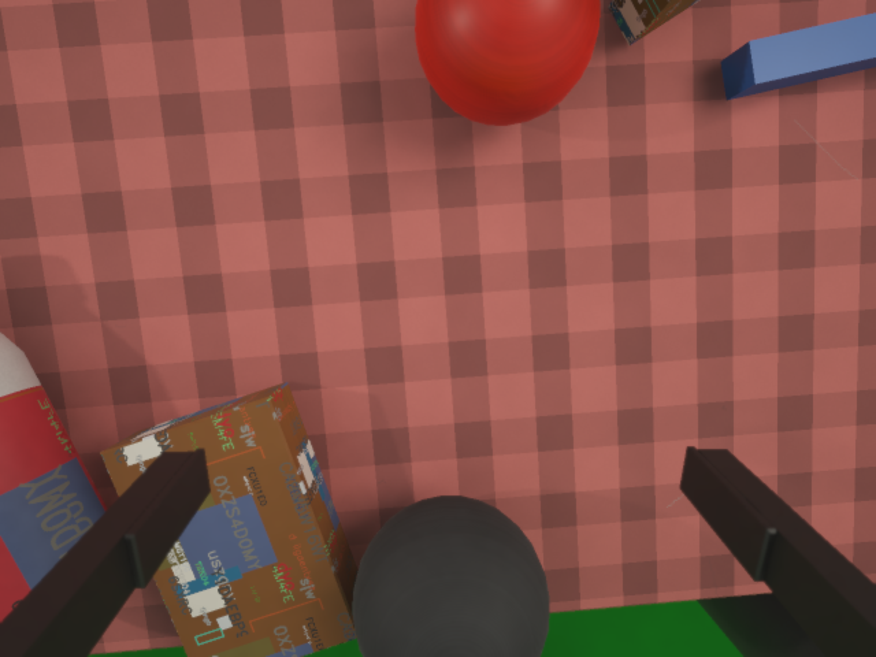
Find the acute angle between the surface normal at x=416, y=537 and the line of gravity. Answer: 69 deg
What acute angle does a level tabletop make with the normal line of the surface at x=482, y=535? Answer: 23 deg
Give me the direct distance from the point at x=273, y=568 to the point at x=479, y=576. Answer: 7.9 cm
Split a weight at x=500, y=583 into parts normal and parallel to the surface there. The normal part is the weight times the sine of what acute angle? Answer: 41 deg
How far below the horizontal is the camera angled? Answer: 83 deg
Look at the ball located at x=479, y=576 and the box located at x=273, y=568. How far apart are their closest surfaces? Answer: 0.5 cm
